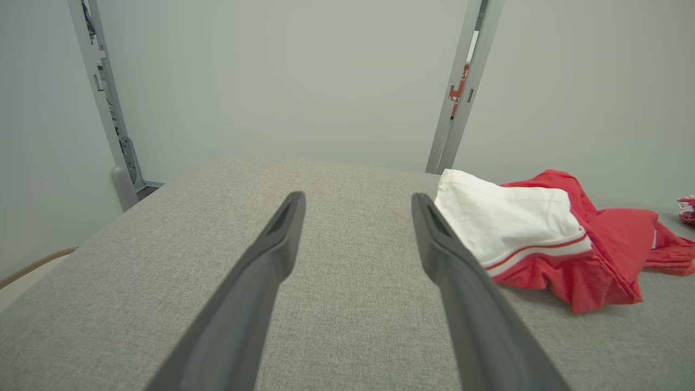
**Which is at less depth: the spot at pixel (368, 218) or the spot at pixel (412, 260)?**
The spot at pixel (412, 260)

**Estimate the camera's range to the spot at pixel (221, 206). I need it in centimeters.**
34.6 centimetres

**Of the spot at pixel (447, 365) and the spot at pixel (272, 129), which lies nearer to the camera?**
The spot at pixel (447, 365)

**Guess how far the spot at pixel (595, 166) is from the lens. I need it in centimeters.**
77.0 centimetres

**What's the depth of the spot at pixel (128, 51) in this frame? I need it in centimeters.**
71.6 centimetres

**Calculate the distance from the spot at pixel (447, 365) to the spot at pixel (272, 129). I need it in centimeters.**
73.7 centimetres

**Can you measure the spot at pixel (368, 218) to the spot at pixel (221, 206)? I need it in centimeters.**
19.4 centimetres

